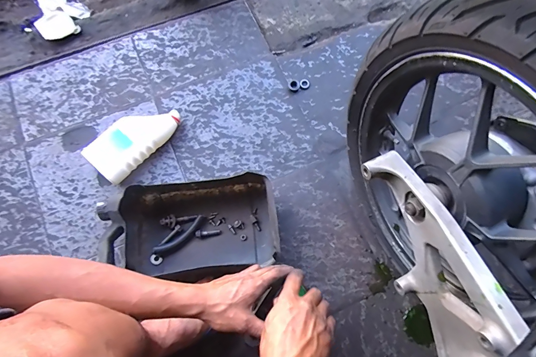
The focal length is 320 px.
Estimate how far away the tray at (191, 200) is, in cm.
62.1
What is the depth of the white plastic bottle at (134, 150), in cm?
68.2
